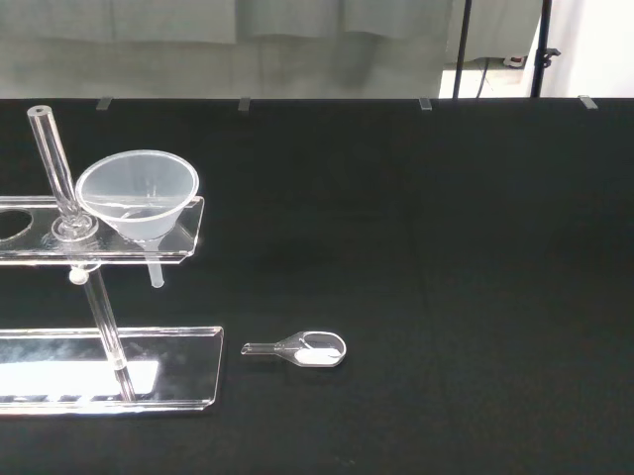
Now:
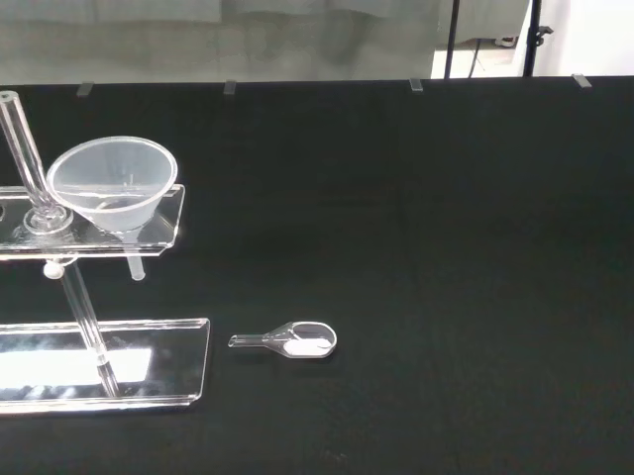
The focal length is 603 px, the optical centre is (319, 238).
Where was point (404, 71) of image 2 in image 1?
[414, 90]
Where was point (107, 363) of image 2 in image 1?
[124, 368]
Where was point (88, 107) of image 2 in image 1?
[107, 122]
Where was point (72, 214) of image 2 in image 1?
[98, 223]
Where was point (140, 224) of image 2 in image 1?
[161, 233]
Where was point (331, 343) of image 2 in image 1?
[340, 353]
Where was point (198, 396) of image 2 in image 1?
[212, 401]
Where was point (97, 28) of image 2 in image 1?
[117, 46]
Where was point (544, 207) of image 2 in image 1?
[549, 224]
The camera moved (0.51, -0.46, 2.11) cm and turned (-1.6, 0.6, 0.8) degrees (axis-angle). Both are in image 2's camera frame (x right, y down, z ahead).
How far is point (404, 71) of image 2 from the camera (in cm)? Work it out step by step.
In image 1: (414, 90)
Lens distortion: small
With the camera's turn undone = (414, 90) rotated by (1.6, -0.6, -0.8) degrees = (406, 71)
Disparity in x = 406 - 404 = 2 px, too small to triangulate
Depth: about 112.3 cm
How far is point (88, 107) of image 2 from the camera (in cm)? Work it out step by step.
In image 1: (107, 122)
Lens distortion: small
With the camera's turn undone = (107, 122) rotated by (1.6, -0.6, -0.8) degrees = (97, 107)
Disparity in x = 97 - 88 = 9 px, too small to triangulate
Depth: about 94.0 cm
